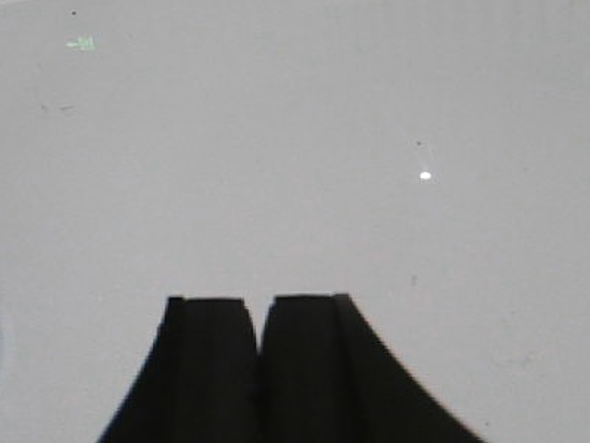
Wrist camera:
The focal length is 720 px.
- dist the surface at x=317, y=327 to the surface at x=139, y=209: 13 in
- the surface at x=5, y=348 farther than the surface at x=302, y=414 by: 10 in
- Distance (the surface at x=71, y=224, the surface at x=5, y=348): 4 in
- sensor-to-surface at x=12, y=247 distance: 16 in
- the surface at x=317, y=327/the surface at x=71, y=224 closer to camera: the surface at x=317, y=327
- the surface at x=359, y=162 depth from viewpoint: 17 in
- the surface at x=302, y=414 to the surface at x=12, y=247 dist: 14 in
